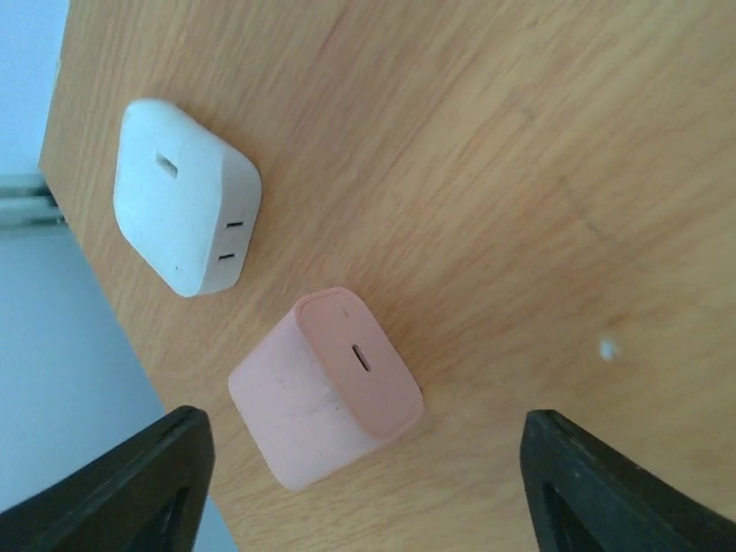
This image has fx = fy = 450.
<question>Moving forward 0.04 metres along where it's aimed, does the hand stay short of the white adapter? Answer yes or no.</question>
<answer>yes</answer>
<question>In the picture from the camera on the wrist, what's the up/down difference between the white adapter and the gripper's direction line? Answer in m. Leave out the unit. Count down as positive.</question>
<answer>-0.03</answer>
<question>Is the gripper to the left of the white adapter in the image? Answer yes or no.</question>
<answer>no</answer>
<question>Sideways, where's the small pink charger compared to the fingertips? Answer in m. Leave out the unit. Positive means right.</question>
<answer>-0.01</answer>
